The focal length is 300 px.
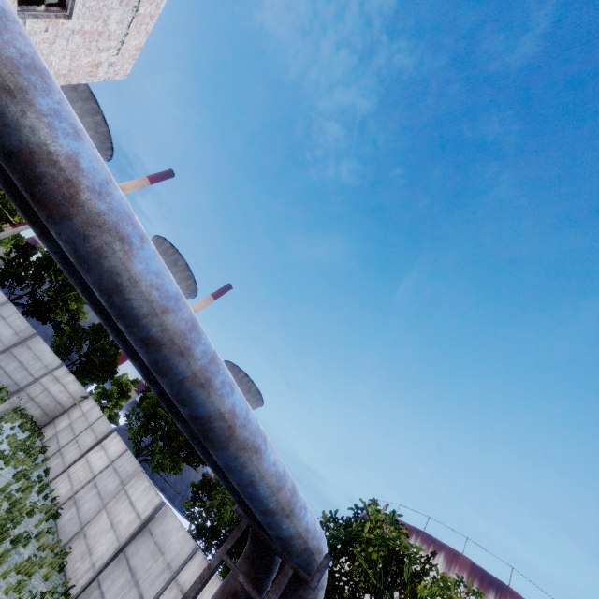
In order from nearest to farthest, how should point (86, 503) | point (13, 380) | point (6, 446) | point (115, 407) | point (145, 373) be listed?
point (145, 373), point (86, 503), point (6, 446), point (13, 380), point (115, 407)

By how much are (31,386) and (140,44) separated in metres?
24.0

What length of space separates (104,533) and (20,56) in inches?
630

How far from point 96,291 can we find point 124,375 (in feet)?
97.5

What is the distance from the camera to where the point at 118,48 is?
11.2 metres

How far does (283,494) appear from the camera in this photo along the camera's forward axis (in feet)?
11.2

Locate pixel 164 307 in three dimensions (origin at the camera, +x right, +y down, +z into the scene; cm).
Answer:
(-112, 7, 248)

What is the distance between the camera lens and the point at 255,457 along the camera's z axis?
3.15 m

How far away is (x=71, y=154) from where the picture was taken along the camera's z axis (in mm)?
2041

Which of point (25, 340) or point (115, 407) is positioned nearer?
point (25, 340)

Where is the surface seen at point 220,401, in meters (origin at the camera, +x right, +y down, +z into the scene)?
(-0.75, 0.97, 2.85)

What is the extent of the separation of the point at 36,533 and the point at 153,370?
50.0 ft

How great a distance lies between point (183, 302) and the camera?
8.78 feet

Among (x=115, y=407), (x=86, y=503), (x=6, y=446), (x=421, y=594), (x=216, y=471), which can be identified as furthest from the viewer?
(x=115, y=407)

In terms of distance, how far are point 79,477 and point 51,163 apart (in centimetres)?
2000

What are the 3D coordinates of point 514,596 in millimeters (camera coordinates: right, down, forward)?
(36061, 49888, 50281)

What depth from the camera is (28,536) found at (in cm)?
1066

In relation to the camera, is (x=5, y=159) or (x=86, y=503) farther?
(x=86, y=503)

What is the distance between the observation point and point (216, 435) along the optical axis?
2.91 m

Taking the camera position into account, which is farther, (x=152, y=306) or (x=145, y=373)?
(x=145, y=373)

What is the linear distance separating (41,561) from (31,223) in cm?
1280

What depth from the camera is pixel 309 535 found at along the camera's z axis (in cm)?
374

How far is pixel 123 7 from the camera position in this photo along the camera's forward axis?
9328mm
